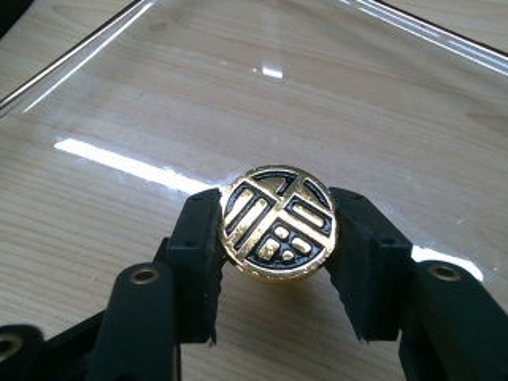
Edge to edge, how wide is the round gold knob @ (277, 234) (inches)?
1.1 inches.
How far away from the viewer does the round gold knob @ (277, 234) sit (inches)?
3.1 inches.
